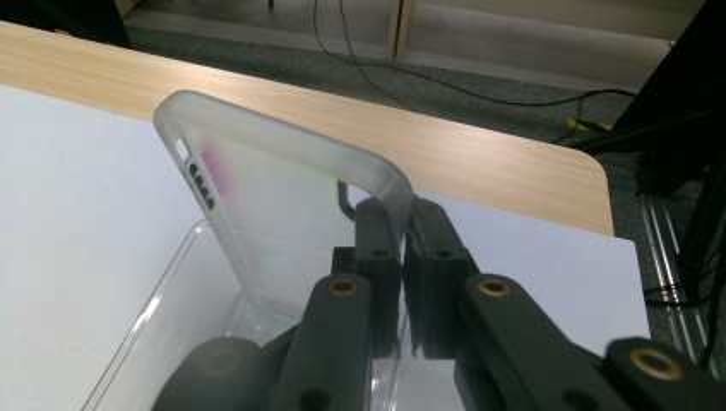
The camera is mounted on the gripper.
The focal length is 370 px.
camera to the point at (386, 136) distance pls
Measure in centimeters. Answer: Around 33.0 centimeters
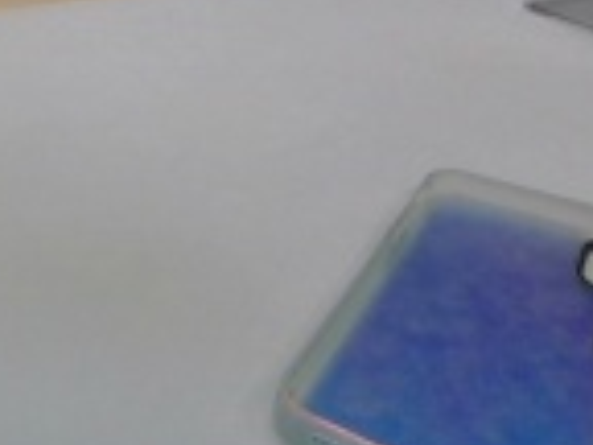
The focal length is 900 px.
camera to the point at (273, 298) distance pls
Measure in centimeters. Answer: Around 27.1 centimeters
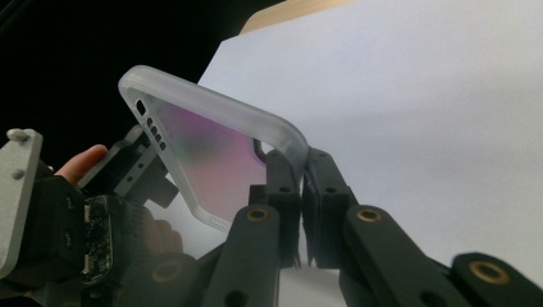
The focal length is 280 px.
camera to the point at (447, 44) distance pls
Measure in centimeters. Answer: Around 24.0 centimeters
